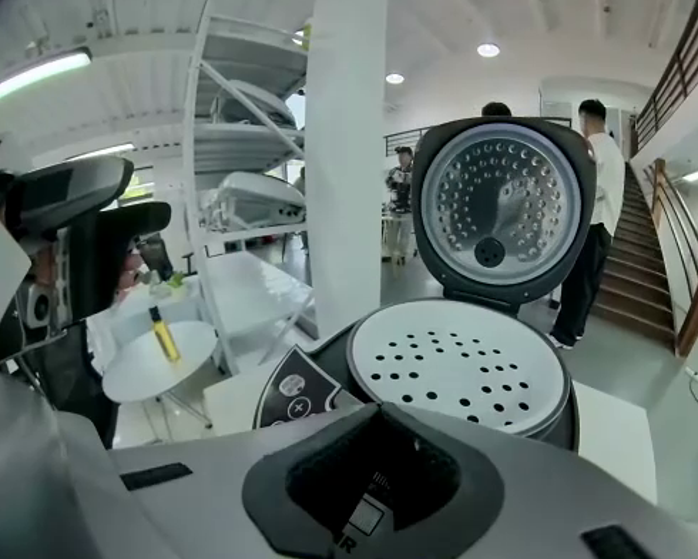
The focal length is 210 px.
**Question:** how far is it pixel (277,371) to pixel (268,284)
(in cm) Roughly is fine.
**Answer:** Best guess: 136 centimeters.

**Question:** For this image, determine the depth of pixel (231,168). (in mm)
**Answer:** The camera is 1378 millimeters from pixel (231,168).

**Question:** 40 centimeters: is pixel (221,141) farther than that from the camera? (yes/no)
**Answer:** yes

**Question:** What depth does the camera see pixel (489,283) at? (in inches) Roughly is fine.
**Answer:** 11 inches.

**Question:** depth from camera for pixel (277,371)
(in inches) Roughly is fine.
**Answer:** The camera is 6 inches from pixel (277,371).

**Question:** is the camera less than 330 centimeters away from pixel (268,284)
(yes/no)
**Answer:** yes

